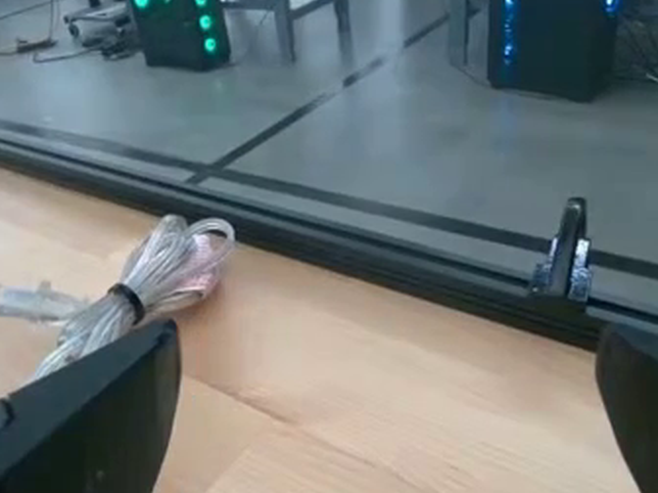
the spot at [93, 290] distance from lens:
0.369 meters
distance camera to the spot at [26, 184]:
0.504 meters
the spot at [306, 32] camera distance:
3.511 meters
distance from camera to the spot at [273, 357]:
0.303 meters
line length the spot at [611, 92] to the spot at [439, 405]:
2.452 meters
